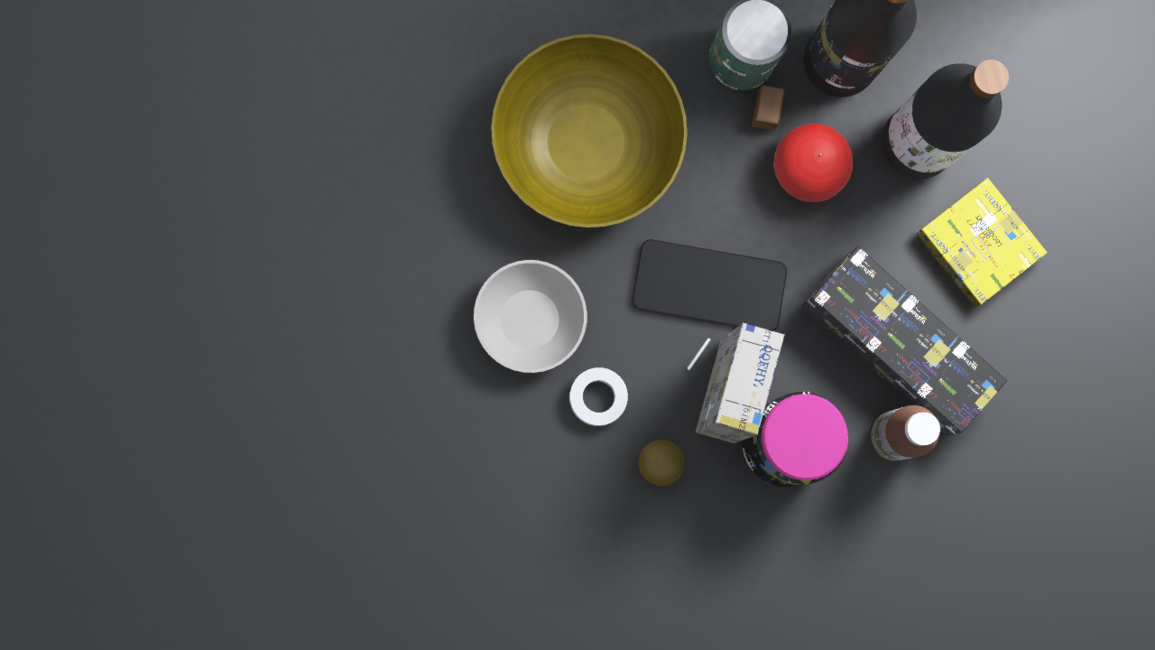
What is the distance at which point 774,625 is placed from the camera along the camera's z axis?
2.06 m

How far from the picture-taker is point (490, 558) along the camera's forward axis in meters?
2.05

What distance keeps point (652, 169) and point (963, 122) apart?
1.080 ft

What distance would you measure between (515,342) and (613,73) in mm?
284

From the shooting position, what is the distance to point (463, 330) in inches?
81.67

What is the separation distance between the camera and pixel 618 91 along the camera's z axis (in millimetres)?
2095

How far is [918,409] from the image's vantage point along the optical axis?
1975 mm

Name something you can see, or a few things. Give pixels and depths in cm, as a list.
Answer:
- bottle (944, 118): 190.5 cm
- block (768, 107): 207.7 cm

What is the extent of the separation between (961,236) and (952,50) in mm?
196

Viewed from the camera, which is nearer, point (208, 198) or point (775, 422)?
point (775, 422)

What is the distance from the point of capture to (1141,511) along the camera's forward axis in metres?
2.09

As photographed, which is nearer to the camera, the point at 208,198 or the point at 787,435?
the point at 787,435

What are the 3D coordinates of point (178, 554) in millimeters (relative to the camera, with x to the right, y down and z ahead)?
(-387, 222, 2039)

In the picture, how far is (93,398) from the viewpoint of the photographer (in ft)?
6.73

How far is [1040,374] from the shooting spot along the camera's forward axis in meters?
2.10

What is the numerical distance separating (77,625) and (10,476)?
15.8cm

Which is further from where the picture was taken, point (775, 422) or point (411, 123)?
point (411, 123)

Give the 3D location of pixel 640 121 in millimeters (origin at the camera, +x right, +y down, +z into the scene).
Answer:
(62, -202, 2094)
